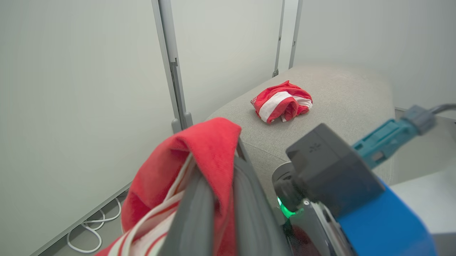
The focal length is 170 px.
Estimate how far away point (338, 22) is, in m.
1.114
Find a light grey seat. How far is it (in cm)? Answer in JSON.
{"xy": [349, 91], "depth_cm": 68.1}
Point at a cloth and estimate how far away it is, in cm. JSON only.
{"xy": [284, 100], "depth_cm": 46.2}
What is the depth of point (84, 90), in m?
0.488
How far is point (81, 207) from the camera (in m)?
0.564
